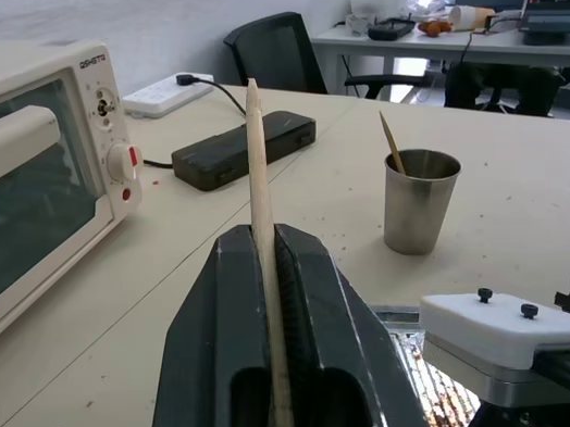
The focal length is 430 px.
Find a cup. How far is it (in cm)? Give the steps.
Pixel: (419, 196)
Opposite edges: (421, 255), (423, 150)
Span in pixels = sqrt((423 - 421)^2 + (255 - 150)^2) = 105 px
Real span: about 9.5 cm
Depth = focal length * real span / span in pixels = 430 * 9.5 / 105 = 38.9 cm
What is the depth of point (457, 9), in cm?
142.9
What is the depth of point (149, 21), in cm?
86.2
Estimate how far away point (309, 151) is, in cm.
60.9
